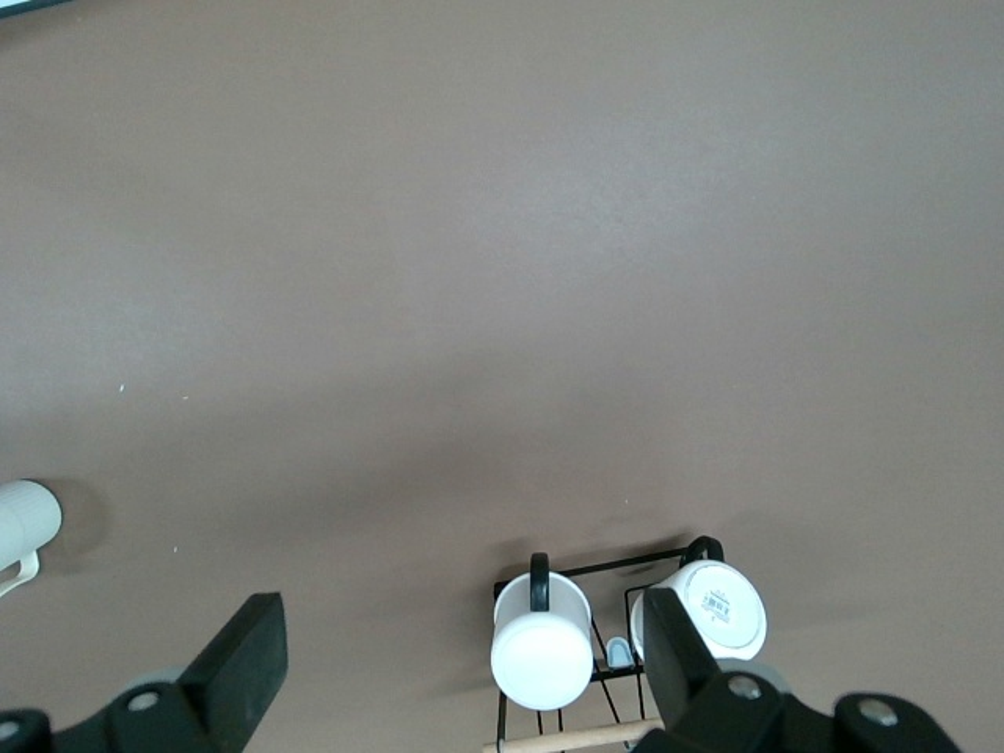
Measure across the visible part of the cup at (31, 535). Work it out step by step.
Physical size ≈ 10.8 cm
Endpoints: (31, 482), (31, 578)
Apparent size = 578 - 482 = 96 px
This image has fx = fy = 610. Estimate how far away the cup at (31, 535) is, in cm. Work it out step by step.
Distance from the camera = focal length * physical size / apparent size = 610 * 10.8 / 96 = 68.6 cm
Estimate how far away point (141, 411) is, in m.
0.645
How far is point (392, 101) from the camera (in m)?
0.582
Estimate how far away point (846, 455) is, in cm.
62.5
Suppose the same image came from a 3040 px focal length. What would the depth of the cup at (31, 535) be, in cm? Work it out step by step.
Distance from the camera = focal length * physical size / apparent size = 3040 * 10.8 / 96 = 342.0 cm
